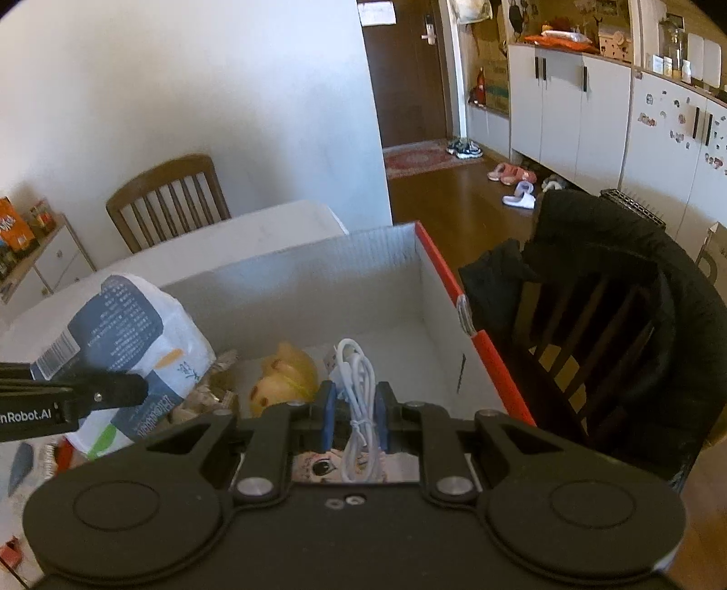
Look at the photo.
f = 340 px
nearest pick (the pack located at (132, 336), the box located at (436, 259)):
pack
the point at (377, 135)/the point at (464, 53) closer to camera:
point at (377, 135)
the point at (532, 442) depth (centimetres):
7
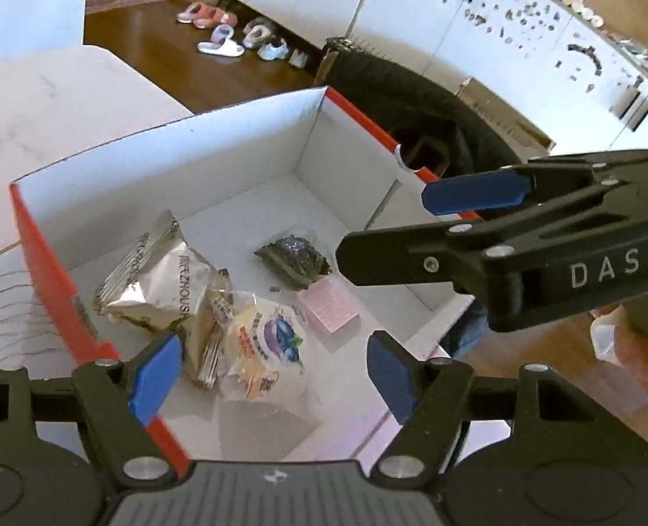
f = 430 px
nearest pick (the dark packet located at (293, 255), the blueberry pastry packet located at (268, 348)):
blueberry pastry packet
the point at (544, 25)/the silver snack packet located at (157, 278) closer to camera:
silver snack packet located at (157, 278)
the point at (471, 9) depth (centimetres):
146
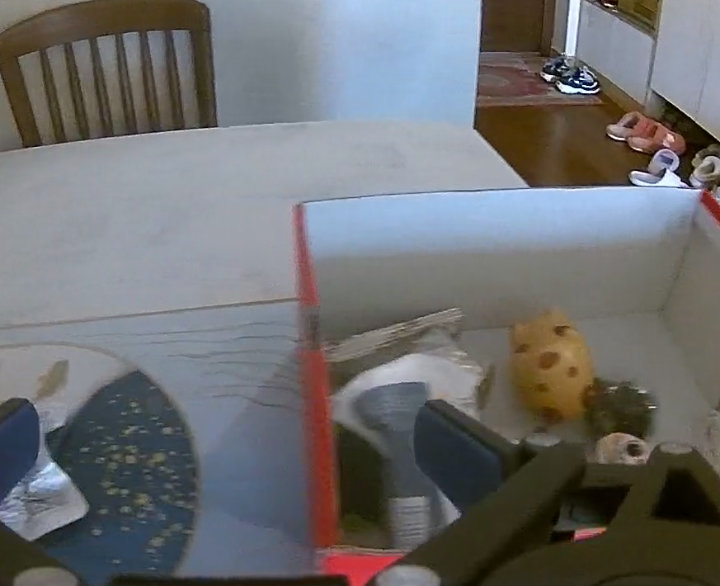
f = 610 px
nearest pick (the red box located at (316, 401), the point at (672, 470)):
point at (672, 470)
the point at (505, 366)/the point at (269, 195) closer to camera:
point at (505, 366)
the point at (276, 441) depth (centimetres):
35
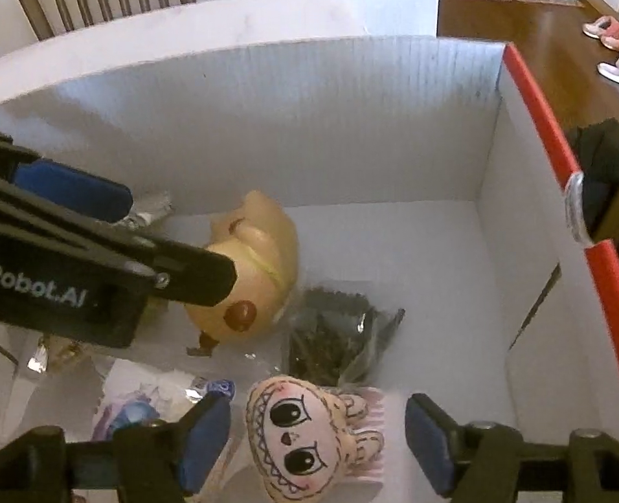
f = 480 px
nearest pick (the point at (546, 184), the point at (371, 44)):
point at (546, 184)
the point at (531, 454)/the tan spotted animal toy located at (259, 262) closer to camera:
point at (531, 454)
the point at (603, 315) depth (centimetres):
12
